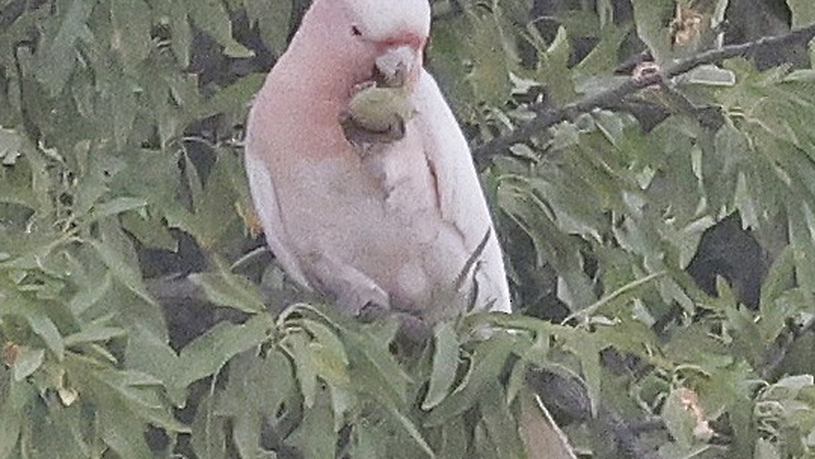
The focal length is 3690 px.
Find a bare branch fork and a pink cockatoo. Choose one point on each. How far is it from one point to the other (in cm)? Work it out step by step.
Bare branch fork: pixel (633, 88), depth ≈ 199.3 cm
Pink cockatoo: pixel (390, 187), depth ≈ 197.6 cm
Offset in the image plane ≈ 14.1 cm
Depth offset = 199.3 - 197.6 = 1.7 cm
Total distance = sqrt(offset in the image plane^2 + depth offset^2) = sqrt(14.1^2 + 1.7^2) = 14.2 cm
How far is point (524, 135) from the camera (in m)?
2.067
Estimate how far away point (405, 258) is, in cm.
198.2
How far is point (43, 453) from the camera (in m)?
1.700
